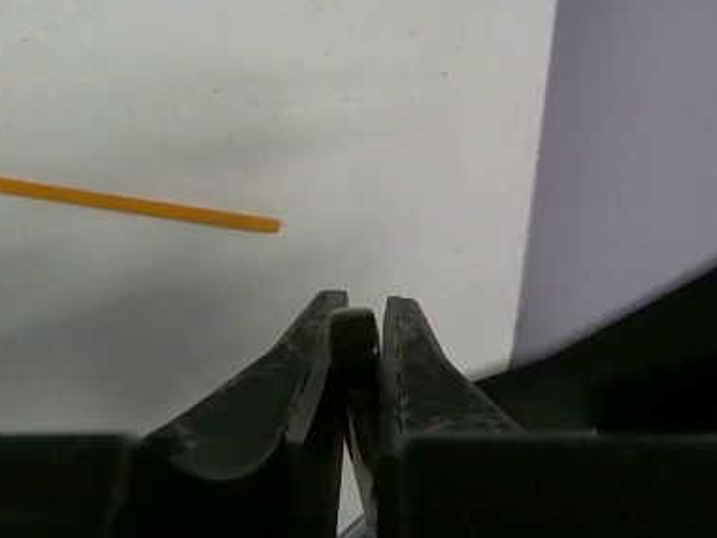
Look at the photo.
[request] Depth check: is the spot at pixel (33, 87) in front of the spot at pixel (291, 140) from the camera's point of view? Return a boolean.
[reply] true
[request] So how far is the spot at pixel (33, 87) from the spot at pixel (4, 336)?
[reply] 8.5 centimetres
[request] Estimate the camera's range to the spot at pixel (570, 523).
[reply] 3.2 centimetres
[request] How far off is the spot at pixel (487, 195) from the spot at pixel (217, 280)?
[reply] 29.4 centimetres
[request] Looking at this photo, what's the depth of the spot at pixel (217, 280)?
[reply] 34.0 centimetres
